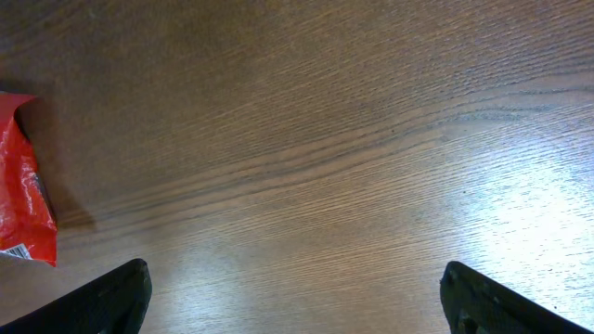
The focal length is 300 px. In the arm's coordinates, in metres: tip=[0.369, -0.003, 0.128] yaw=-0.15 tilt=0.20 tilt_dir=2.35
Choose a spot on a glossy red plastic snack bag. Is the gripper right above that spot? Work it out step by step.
Glossy red plastic snack bag: at (28, 224)
Where the gripper would land: (324, 157)
Offset right in the picture ≈ -0.270 m
Offset up in the picture ≈ -0.074 m
Picture right, in the arm's axes = (cos(yaw), sin(yaw)) = (cos(-0.15), sin(-0.15)) = (0.989, -0.149)
Picture up, in the arm's axes = (-sin(yaw), cos(yaw)) = (0.149, 0.989)
Move = offset right × picture right + offset up × picture up = -0.270 × (0.989, -0.149) + (-0.074) × (0.149, 0.989) = (-0.278, -0.033) m
New position = tip + move = (0.369, -0.003) + (-0.278, -0.033) = (0.091, -0.036) m
Length of the move = √((-0.278)² + (-0.033)²) = 0.280 m
Lined up (within 0.02 m)? 0.280 ≥ 0.02, so no
